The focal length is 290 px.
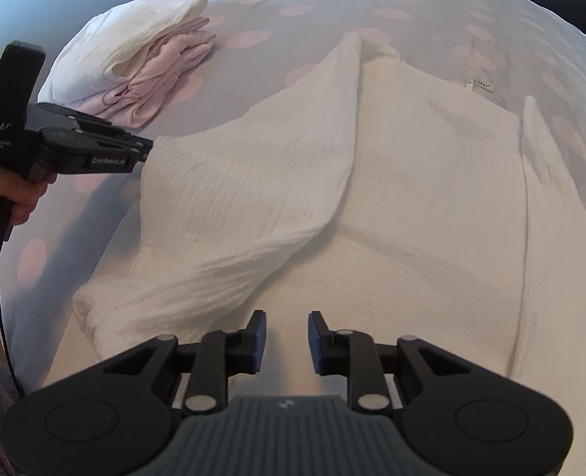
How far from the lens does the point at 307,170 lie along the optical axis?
0.237 metres

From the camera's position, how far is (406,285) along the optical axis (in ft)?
0.647

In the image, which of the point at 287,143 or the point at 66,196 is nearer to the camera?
the point at 287,143

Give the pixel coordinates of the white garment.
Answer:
[411, 203]

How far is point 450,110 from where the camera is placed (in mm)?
271

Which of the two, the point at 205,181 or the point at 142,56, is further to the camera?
the point at 142,56

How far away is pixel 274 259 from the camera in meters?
0.175

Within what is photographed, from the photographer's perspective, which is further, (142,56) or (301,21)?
(301,21)

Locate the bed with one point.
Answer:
[430,7]

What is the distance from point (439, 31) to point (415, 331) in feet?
1.604

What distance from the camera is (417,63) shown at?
319 millimetres

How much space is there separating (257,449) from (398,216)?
0.681 ft

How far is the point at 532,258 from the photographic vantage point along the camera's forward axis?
190mm

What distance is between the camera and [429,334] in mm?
179

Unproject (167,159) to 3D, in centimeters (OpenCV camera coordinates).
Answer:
(-10.1, -6.5, 21.9)

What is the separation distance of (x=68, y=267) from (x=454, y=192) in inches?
15.17

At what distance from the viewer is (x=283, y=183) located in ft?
0.758

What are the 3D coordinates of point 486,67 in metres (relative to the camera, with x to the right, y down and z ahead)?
(0.290, -0.258, 0.314)

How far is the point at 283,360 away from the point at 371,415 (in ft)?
0.460

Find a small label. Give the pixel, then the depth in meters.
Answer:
(480,85), 0.293 meters
